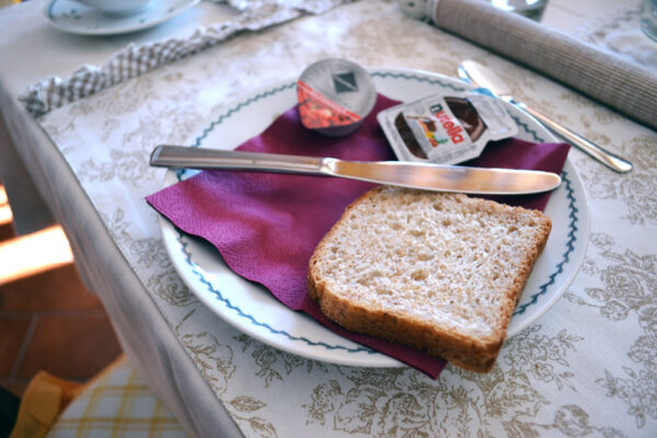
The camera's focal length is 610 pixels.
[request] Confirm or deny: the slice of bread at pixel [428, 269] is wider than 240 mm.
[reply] No.
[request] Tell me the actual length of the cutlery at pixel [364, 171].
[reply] About 210 mm.
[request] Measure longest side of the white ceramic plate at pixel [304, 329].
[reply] About 193 mm.
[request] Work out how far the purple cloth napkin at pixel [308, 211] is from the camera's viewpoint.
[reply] About 324 mm.
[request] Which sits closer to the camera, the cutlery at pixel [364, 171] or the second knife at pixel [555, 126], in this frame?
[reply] The cutlery.
